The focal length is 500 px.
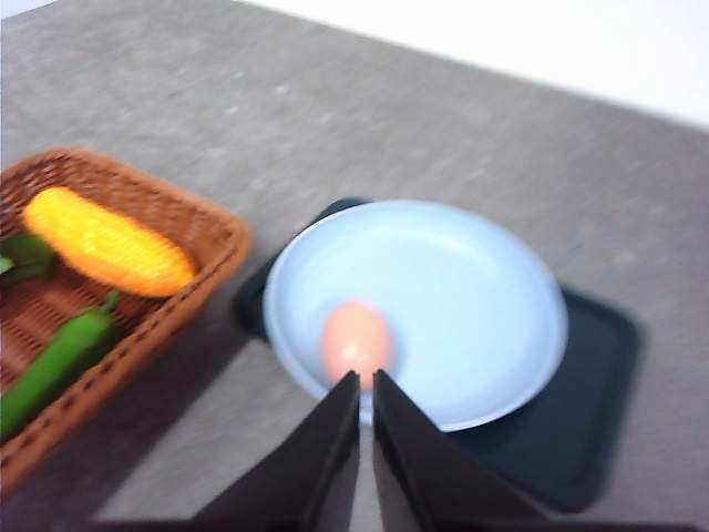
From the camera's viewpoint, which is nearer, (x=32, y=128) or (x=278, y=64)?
(x=32, y=128)

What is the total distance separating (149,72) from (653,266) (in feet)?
1.90

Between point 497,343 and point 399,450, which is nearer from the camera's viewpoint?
point 399,450

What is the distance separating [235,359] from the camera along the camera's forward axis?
332mm

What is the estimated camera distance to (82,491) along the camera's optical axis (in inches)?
10.59

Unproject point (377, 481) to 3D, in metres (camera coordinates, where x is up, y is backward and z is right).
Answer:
(-0.046, -0.106, 0.003)

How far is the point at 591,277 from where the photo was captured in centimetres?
40.6

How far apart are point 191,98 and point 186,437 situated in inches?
16.07

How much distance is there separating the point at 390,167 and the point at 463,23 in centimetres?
27.9

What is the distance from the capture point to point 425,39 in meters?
0.68

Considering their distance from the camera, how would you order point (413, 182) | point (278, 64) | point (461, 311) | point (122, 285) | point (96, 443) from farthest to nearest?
point (278, 64), point (413, 182), point (461, 311), point (122, 285), point (96, 443)

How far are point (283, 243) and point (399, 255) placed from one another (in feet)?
0.32

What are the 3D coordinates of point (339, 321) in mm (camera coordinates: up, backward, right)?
(-34, -300, -15)

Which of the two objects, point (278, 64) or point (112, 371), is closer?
point (112, 371)

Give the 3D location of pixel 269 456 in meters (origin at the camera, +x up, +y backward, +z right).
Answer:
(-0.031, -0.082, -0.015)

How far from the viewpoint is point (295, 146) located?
1.681 feet

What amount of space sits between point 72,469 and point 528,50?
634mm

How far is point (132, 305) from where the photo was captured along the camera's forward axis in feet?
1.13

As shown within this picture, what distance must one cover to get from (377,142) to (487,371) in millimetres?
290

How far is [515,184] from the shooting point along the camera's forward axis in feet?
1.60

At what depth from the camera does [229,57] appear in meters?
0.64

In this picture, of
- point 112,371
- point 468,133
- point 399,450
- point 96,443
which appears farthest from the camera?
point 468,133

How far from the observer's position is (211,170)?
0.47 meters
